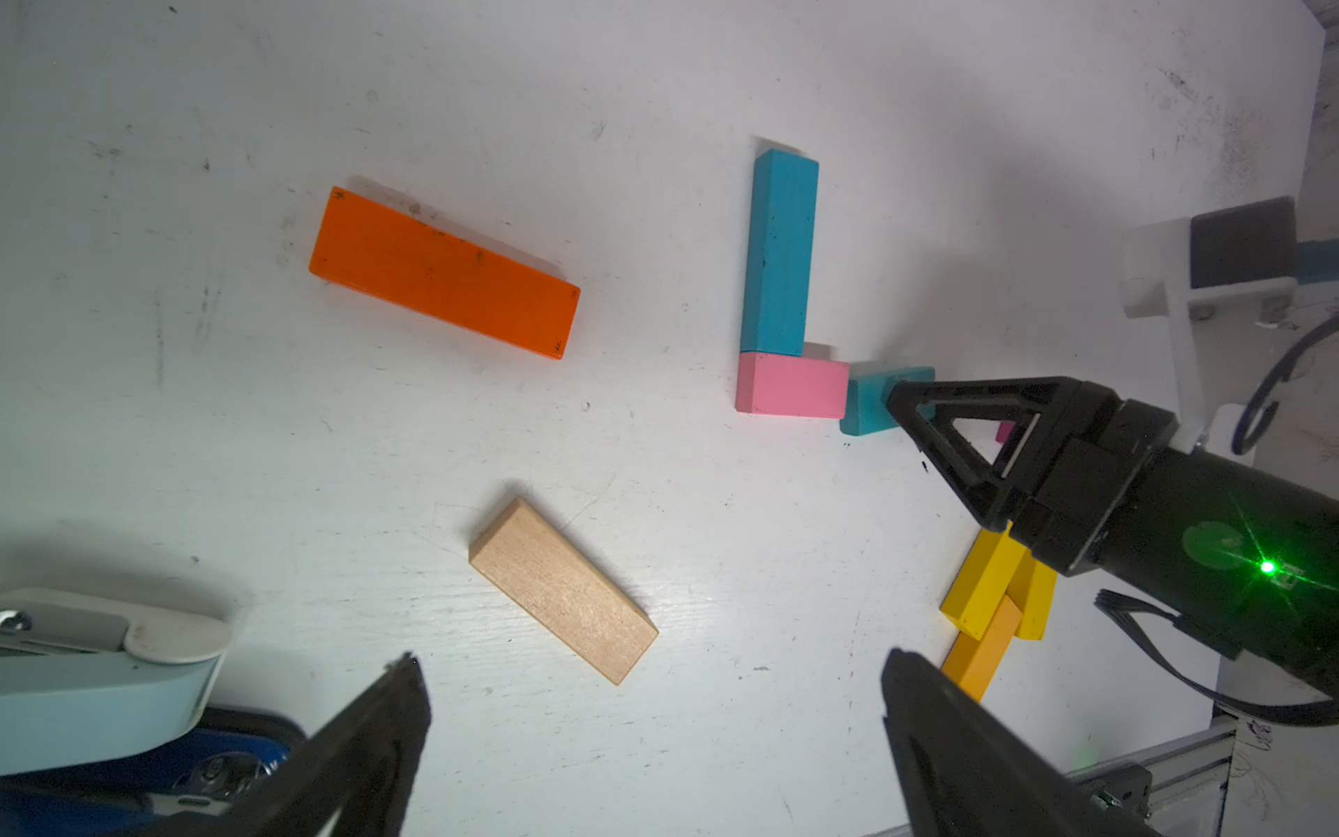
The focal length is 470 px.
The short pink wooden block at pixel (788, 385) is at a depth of 23cm.
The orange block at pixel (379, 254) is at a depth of 16cm.
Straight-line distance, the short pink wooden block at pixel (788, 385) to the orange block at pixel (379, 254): 18cm.
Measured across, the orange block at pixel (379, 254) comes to 3cm.
